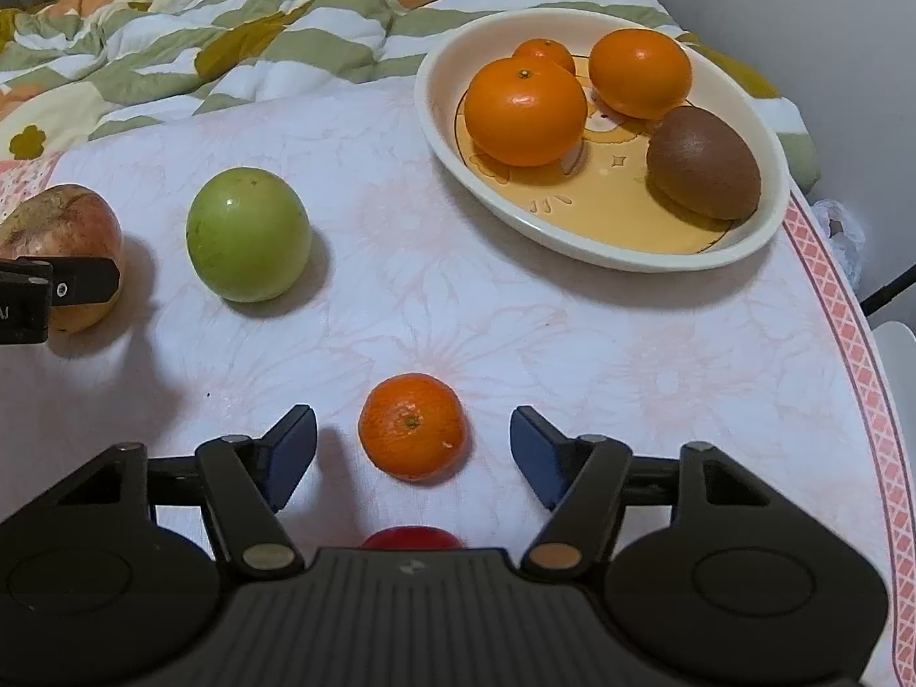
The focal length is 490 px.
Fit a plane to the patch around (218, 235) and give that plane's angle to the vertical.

49 degrees.

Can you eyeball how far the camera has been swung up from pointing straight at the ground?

24 degrees.

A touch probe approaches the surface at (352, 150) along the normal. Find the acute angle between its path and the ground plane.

90 degrees.

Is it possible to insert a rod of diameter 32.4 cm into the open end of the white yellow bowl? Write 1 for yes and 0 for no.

0

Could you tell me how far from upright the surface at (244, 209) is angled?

63 degrees.

